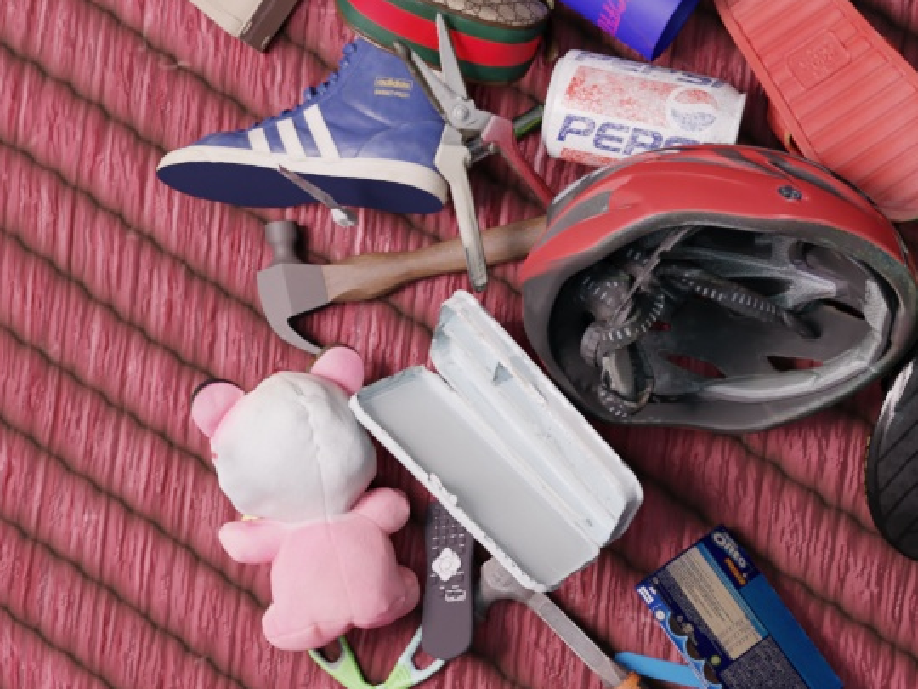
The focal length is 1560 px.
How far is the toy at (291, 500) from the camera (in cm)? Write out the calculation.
Edges: (225, 382), (312, 651)
True size parallel to the image plane ≈ 20.8 cm
Apparent size = sqrt((312 - 225)^2 + (651 - 382)^2) = 283 px
Distance = focal length * true size / apparent size = 1560 * 20.8 / 283 = 114.7 cm
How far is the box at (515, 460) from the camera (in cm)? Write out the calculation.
Edges: (405, 368), (593, 561)
True size parallel to the image plane ≈ 19.2 cm
Apparent size = sqrt((593 - 405)^2 + (561 - 368)^2) = 269 px
Distance = focal length * true size / apparent size = 1560 * 19.2 / 269 = 111.3 cm
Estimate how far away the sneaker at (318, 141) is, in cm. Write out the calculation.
Edges: (156, 170), (446, 183)
True size parallel to the image plane ≈ 21.5 cm
Apparent size = sqrt((446 - 156)^2 + (183 - 170)^2) = 290 px
Distance = focal length * true size / apparent size = 1560 * 21.5 / 290 = 115.7 cm
